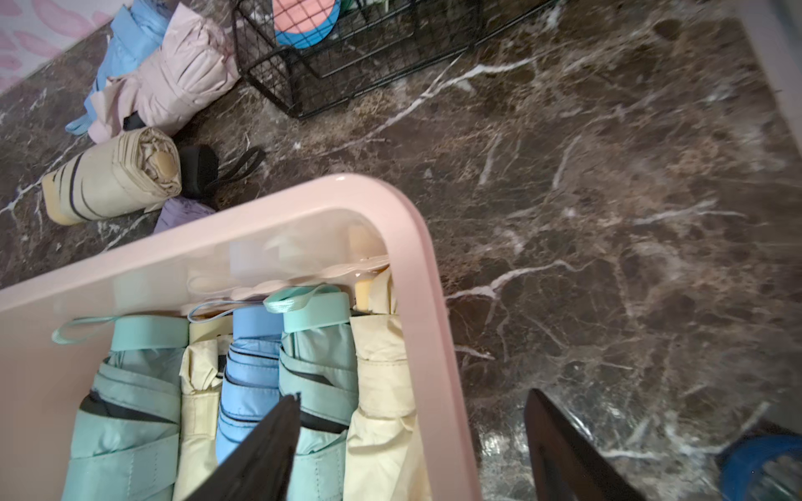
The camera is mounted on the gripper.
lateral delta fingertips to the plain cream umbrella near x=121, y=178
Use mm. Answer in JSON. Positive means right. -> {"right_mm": -252}
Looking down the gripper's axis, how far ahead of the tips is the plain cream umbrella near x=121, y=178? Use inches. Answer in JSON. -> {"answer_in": 7}
